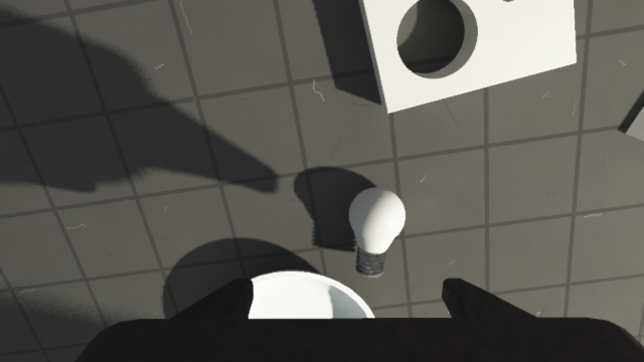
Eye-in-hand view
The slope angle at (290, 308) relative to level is 0°.
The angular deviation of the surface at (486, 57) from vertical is 90°.
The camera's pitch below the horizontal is 68°.
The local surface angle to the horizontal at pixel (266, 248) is 0°.
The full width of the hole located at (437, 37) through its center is 3.1 centimetres.
